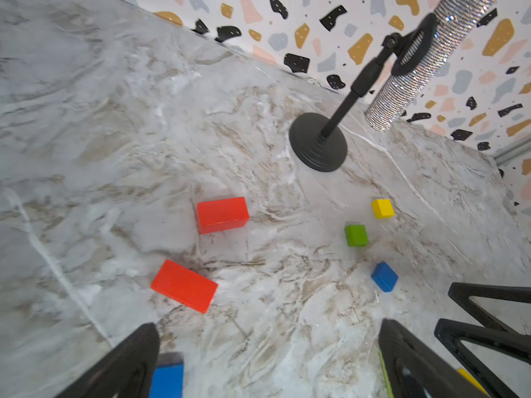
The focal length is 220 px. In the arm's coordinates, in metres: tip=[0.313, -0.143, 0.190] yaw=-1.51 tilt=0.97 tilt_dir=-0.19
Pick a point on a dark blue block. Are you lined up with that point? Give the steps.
Dark blue block: pixel (169, 375)
Going straight down, the gripper lands at: (212, 333)
Gap right in the image: about -0.038 m
Gap up in the image: about -0.033 m
Image right, in the arm's axes = (cos(yaw), sin(yaw)) = (cos(-1.51), sin(-1.51)) = (0.061, -0.998)
Image up, in the arm's axes = (-sin(yaw), cos(yaw)) = (0.998, 0.061)
Move = gap right * image right + gap up * image up = -0.038 * (0.061, -0.998) + (-0.033) * (0.998, 0.061) = (-0.035, 0.036) m
New position = tip + move = (0.313, -0.143) + (-0.035, 0.036) = (0.278, -0.107) m
Length of the move = sqrt((-0.035)^2 + 0.036^2) = 0.050 m
Lined up (within 0.02 m)? 0.050 >= 0.02, so no
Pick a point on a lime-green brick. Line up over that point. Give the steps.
Lime-green brick: pixel (355, 231)
Going straight down, the gripper lands at: (212, 333)
Gap right in the image: about 0.202 m
Gap up in the image: about 0.129 m
Image right, in the arm's axes = (cos(yaw), sin(yaw)) = (cos(-1.51), sin(-1.51)) = (0.061, -0.998)
Image up, in the arm's axes = (-sin(yaw), cos(yaw)) = (0.998, 0.061)
Move = gap right * image right + gap up * image up = 0.202 * (0.061, -0.998) + 0.129 * (0.998, 0.061) = (0.141, -0.194) m
New position = tip + move = (0.313, -0.143) + (0.141, -0.194) = (0.454, -0.337) m
Length of the move = sqrt(0.141^2 + (-0.194)^2) = 0.240 m
Already lined up (within 0.02 m)? 0.240 >= 0.02, so no
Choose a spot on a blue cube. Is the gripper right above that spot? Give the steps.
Blue cube: pixel (384, 277)
Going straight down, the gripper lands at: (212, 333)
Gap right in the image: about 0.243 m
Gap up in the image: about 0.066 m
Image right, in the arm's axes = (cos(yaw), sin(yaw)) = (cos(-1.51), sin(-1.51)) = (0.061, -0.998)
Image up, in the arm's axes = (-sin(yaw), cos(yaw)) = (0.998, 0.061)
Move = gap right * image right + gap up * image up = 0.243 * (0.061, -0.998) + 0.066 * (0.998, 0.061) = (0.081, -0.238) m
New position = tip + move = (0.313, -0.143) + (0.081, -0.238) = (0.394, -0.381) m
Length of the move = sqrt(0.081^2 + (-0.238)^2) = 0.251 m
Lined up (within 0.02 m)? 0.251 >= 0.02, so no
